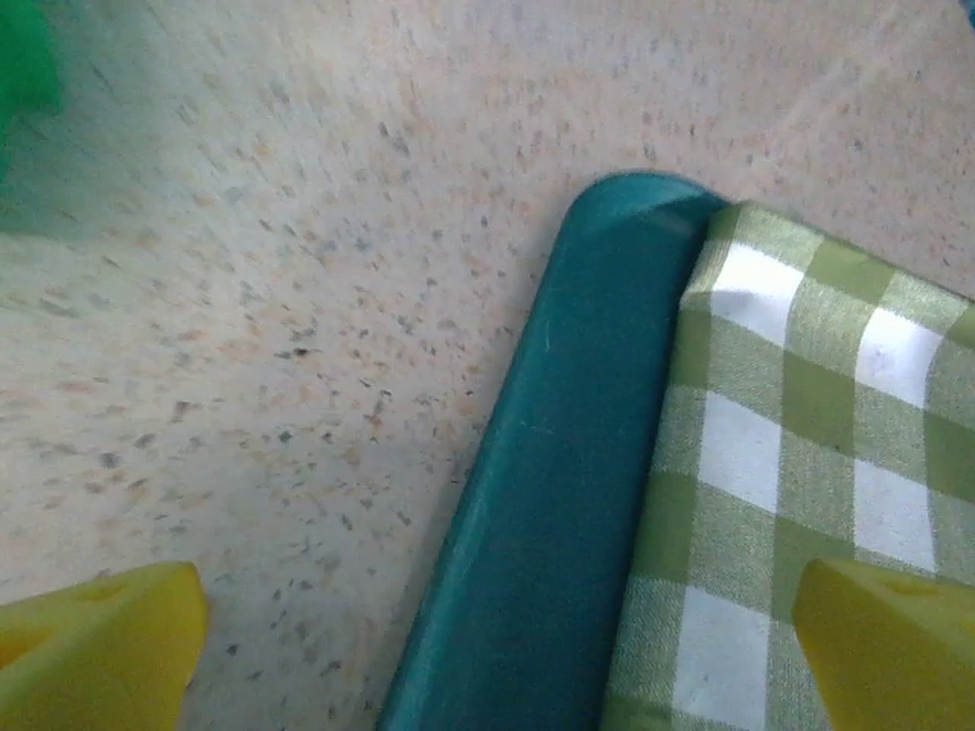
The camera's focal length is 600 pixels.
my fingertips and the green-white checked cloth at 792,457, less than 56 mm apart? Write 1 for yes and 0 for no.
0
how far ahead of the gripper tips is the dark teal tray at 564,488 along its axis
0.04 m
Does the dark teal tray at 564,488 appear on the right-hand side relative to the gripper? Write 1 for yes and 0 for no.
1
